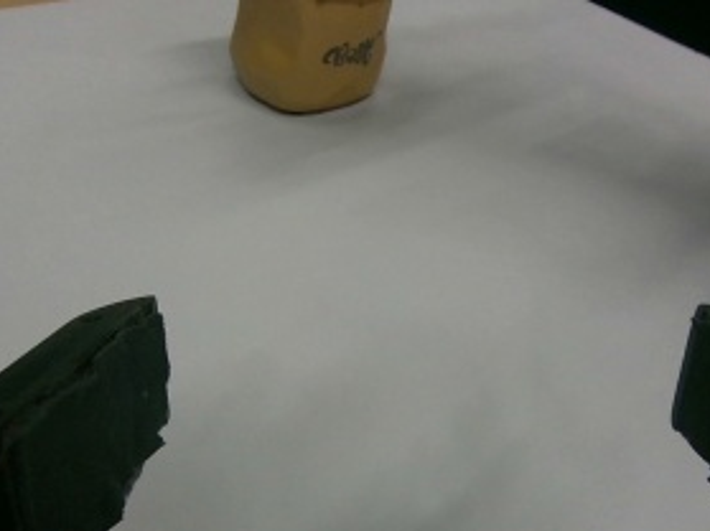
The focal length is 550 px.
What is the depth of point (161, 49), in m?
0.313
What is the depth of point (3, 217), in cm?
20.6
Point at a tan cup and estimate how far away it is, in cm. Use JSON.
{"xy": [306, 44], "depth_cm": 26.2}
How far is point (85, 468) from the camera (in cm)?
6.9
